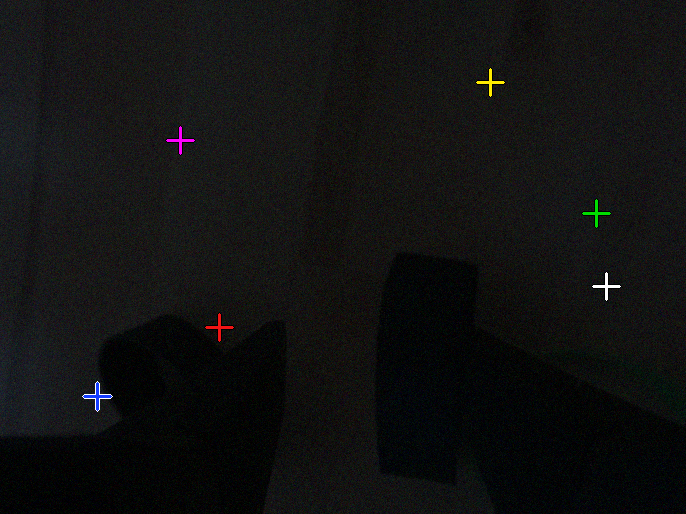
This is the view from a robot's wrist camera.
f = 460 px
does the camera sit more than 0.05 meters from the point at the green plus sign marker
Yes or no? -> yes
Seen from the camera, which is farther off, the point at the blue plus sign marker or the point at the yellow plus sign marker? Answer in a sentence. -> It would be the point at the blue plus sign marker.
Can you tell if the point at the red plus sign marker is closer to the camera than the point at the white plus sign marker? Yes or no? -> no
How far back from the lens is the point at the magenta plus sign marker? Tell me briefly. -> 0.133 meters.
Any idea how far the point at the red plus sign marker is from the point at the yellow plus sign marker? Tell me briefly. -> Estimated: 0.097 meters.
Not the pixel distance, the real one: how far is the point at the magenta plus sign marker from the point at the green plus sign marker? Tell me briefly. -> Best guess: 0.112 meters.
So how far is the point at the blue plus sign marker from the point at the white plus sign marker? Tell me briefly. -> About 0.147 meters, straight-line.
